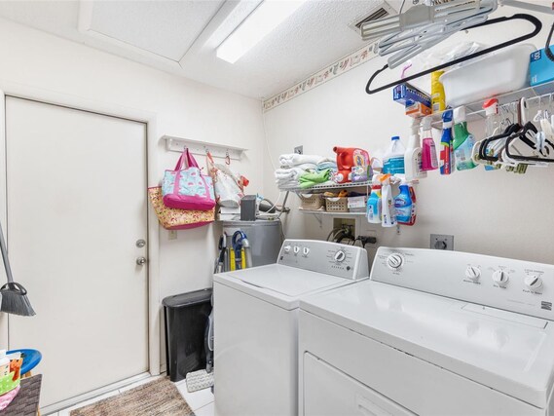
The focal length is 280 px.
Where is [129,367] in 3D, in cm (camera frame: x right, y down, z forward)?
(-114, 123, 214)

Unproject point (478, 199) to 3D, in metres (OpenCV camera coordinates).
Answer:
(1.01, -0.04, 1.37)

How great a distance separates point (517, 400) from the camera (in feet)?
1.92

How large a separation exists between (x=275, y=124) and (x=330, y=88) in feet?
2.34

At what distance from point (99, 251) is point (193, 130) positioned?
120cm

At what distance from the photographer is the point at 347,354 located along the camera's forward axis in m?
0.92

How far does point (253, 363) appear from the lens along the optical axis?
4.28ft

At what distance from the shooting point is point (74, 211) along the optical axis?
192 cm

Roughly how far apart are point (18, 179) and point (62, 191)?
228 millimetres

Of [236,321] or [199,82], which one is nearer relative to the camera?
[236,321]

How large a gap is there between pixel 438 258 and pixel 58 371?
2.44 meters

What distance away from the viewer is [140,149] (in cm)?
219

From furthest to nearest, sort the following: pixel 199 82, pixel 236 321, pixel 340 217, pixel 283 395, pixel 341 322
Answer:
pixel 199 82 > pixel 340 217 > pixel 236 321 > pixel 283 395 > pixel 341 322

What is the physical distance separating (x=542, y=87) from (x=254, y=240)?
5.85 feet

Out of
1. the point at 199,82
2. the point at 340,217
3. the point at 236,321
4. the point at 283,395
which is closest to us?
the point at 283,395

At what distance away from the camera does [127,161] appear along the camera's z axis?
83.8 inches

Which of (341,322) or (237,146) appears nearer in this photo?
(341,322)

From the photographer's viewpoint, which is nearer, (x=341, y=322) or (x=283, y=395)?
(x=341, y=322)

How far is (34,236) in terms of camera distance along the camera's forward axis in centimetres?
179

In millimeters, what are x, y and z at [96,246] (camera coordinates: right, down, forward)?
(-1302, 282, 2008)

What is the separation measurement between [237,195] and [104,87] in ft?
4.09

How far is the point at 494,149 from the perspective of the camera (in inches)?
39.3

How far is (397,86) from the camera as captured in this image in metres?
1.20
